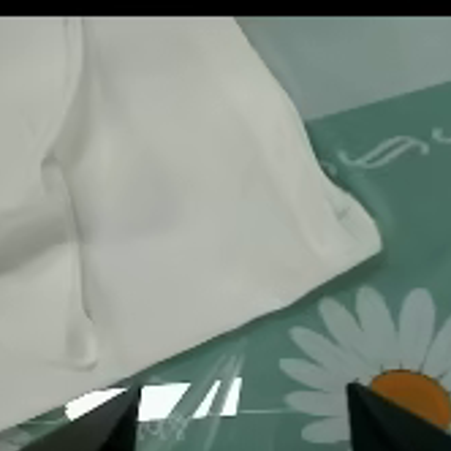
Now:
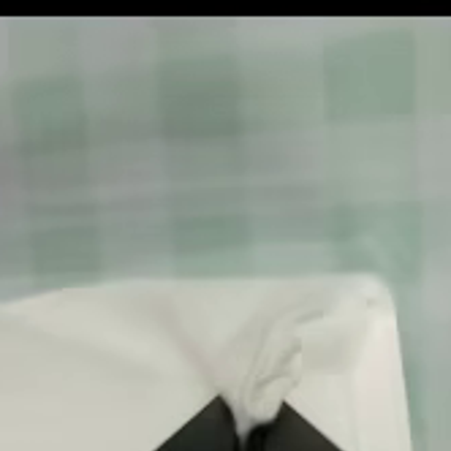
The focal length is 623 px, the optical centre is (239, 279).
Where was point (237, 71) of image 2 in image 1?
out of view
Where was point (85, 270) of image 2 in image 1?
out of view
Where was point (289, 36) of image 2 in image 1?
out of view
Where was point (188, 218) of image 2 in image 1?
out of view
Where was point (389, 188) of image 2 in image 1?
out of view
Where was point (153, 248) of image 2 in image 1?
out of view
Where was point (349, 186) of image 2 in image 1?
out of view
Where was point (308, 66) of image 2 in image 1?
out of view
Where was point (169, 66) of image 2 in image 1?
out of view
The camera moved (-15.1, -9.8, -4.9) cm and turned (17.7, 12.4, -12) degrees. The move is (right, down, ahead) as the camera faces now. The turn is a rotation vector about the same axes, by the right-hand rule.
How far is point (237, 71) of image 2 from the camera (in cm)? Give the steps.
Match in image 1: out of view, so can't triangulate
Depth ≈ 29.5 cm
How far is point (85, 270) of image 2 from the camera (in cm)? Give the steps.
Match in image 1: out of view, so can't triangulate
Depth ≈ 32.6 cm
